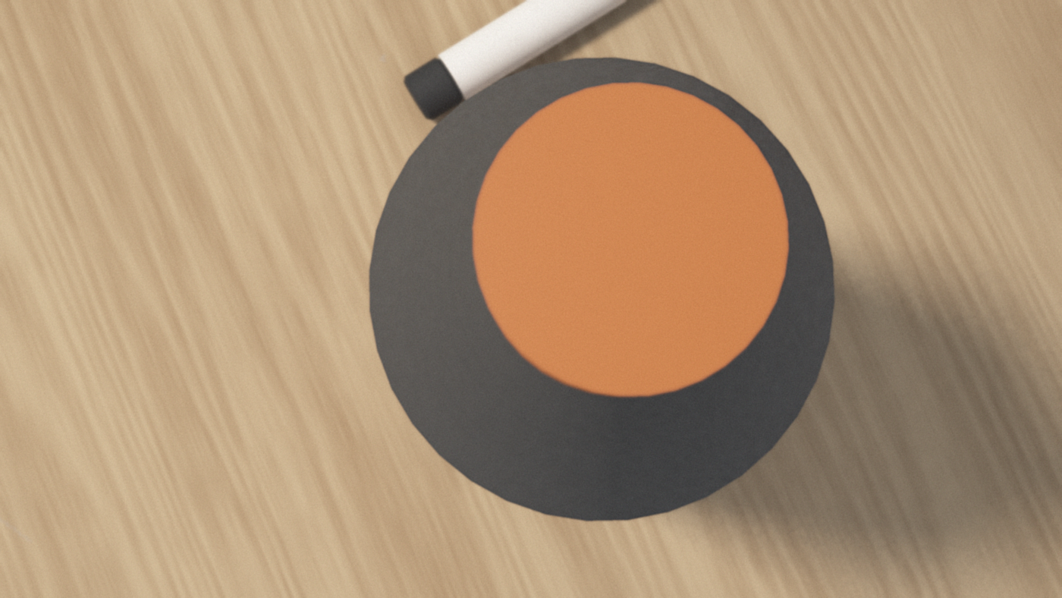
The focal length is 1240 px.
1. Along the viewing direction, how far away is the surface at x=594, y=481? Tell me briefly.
It's roughly 0.156 m from the lens.
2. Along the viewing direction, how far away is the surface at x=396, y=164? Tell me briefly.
It's roughly 0.289 m from the lens.
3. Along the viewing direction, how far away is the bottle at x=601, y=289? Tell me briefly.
It's roughly 0.117 m from the lens.
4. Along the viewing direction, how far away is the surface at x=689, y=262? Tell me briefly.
It's roughly 0.118 m from the lens.
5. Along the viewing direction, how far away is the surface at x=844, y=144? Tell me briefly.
It's roughly 0.289 m from the lens.
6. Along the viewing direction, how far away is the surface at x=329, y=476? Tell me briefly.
It's roughly 0.283 m from the lens.
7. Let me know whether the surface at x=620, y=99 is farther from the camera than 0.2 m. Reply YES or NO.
NO
